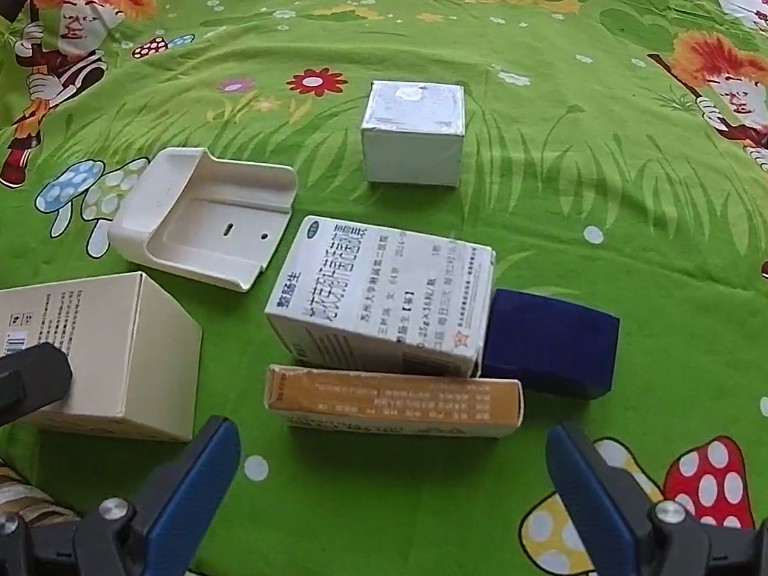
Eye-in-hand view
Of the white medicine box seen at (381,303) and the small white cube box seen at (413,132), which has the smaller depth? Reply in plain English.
The white medicine box, by the look of it.
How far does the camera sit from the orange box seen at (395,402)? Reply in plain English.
Estimated at 126 mm.
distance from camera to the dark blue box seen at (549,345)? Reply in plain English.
Close to 139 mm.
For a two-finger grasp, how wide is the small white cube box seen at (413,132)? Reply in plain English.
Somewhere near 44 mm.
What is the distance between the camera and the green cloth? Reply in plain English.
Maybe 194 mm.
